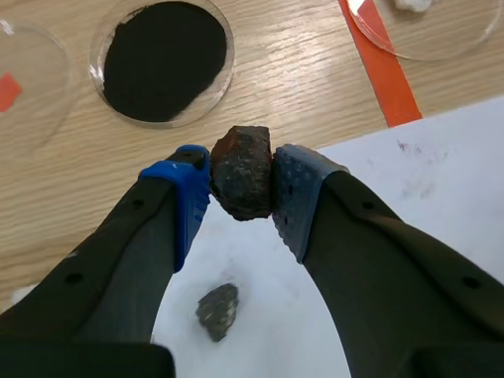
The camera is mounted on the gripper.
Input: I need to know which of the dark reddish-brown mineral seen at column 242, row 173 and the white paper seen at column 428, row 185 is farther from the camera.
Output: white paper
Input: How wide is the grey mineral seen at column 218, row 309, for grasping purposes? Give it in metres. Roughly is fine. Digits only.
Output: 0.02
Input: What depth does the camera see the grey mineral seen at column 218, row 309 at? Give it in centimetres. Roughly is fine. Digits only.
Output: 19
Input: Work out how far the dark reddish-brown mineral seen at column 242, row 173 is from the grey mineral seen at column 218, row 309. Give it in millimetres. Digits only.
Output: 90
